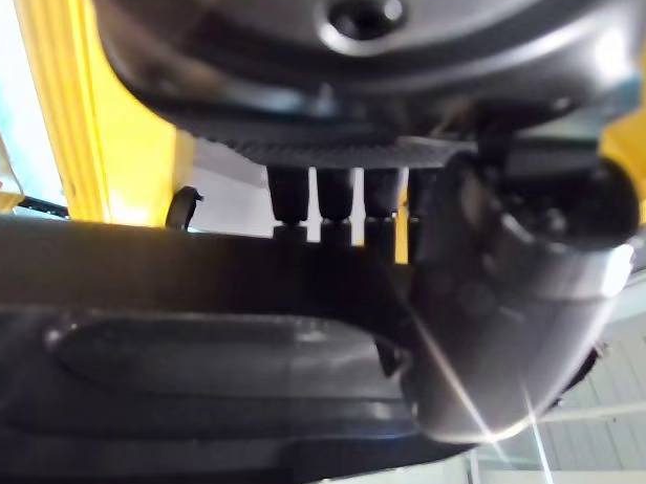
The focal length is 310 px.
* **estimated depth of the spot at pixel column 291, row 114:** 5cm.
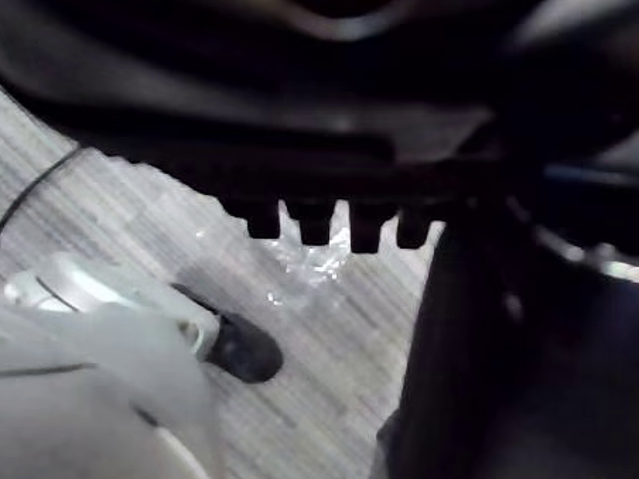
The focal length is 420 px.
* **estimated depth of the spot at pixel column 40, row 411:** 9cm.
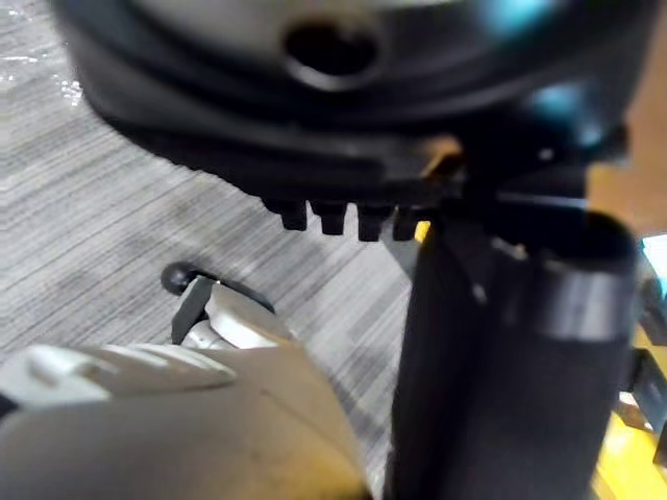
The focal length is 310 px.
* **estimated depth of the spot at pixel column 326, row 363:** 62cm.
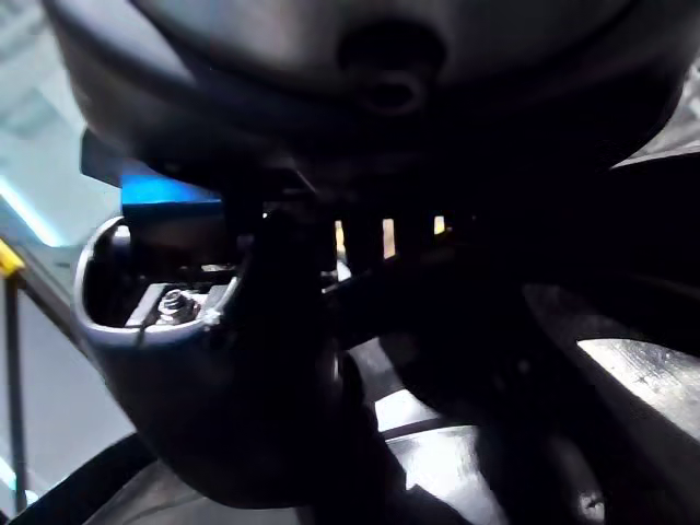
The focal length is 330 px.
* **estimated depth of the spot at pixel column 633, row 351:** 11cm.
